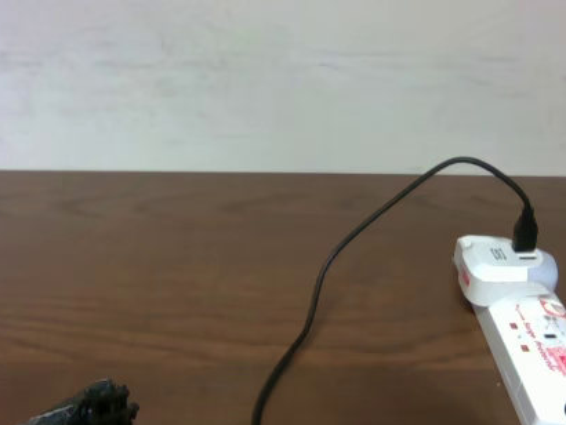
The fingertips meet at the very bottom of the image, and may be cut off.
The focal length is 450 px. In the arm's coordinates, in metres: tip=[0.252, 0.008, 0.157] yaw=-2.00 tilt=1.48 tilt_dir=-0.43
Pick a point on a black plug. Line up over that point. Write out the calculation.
Black plug: at (526, 225)
Going straight down, the gripper lands: below the picture
Error right in the picture ~ 0.147 m
Error up in the picture ~ 0.239 m
Picture right, in the arm's axes = (cos(yaw), sin(yaw)) = (cos(-2.00), sin(-2.00)) = (-0.416, -0.909)
Picture up, in the arm's axes = (-sin(yaw), cos(yaw)) = (0.909, -0.416)
Move = error right * picture right + error up * picture up = 0.147 * (-0.416, -0.909) + 0.239 * (0.909, -0.416) = (0.156, -0.233) m
New position = tip + move = (0.252, 0.008) + (0.156, -0.233) = (0.408, -0.225) m
Distance to move = sqrt(0.156**2 + (-0.233)**2) = 0.280 m
Lined up already (within 0.02 m)? 0.280 >= 0.02, so no
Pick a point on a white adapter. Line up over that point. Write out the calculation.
White adapter: at (539, 345)
Going straight down, the gripper lands: below the picture
Error right in the picture ~ 0.143 m
Error up in the picture ~ 0.168 m
Picture right, in the arm's axes = (cos(yaw), sin(yaw)) = (cos(-2.00), sin(-2.00)) = (-0.416, -0.909)
Picture up, in the arm's axes = (-sin(yaw), cos(yaw)) = (0.909, -0.416)
Move = error right * picture right + error up * picture up = 0.143 * (-0.416, -0.909) + 0.168 * (0.909, -0.416) = (0.093, -0.200) m
New position = tip + move = (0.252, 0.008) + (0.093, -0.200) = (0.345, -0.192) m
Distance to move = sqrt(0.093**2 + (-0.200)**2) = 0.221 m
Lined up already (within 0.02 m)? 0.221 >= 0.02, so no
